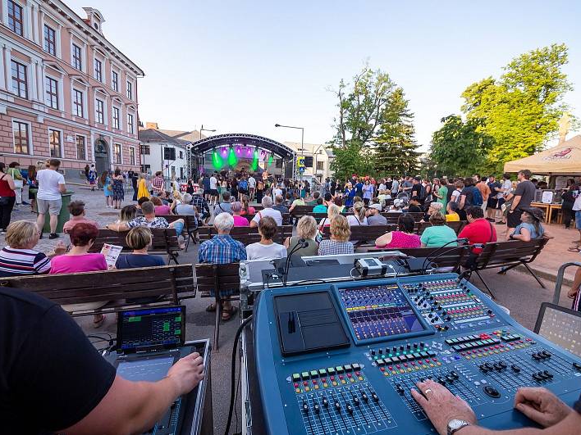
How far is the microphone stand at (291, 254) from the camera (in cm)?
188.5
